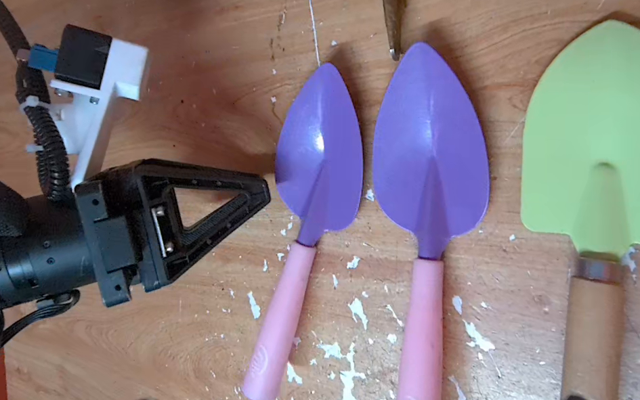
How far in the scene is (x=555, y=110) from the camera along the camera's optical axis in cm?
21.2

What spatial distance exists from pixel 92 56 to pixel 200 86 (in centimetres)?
11.6

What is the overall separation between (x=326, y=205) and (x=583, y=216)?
0.511 ft

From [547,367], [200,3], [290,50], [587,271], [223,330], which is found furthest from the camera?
[223,330]

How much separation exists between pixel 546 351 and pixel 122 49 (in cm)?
27.9

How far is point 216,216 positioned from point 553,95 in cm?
21.3

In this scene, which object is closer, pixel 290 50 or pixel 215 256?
pixel 290 50

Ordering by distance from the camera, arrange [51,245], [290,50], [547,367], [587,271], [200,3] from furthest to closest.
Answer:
[200,3], [290,50], [51,245], [547,367], [587,271]

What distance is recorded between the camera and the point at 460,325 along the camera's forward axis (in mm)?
261

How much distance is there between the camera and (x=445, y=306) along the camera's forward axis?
0.265 meters

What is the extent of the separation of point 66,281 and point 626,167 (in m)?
0.299

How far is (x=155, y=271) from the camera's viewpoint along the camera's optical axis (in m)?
0.272

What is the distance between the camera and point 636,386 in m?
0.209

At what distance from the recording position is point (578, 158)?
209mm

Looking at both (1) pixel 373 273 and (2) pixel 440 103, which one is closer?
(2) pixel 440 103

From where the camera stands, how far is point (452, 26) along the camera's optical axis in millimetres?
244

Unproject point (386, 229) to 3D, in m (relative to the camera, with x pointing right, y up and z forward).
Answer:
(0.043, -0.016, 0.285)

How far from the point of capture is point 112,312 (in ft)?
1.613

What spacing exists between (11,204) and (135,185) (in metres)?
0.063

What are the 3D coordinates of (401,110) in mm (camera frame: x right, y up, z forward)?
(48, 49, 256)

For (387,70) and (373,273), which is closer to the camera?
(387,70)

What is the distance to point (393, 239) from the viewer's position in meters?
0.282

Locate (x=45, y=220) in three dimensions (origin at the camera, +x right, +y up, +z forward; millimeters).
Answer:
(-150, -9, 268)
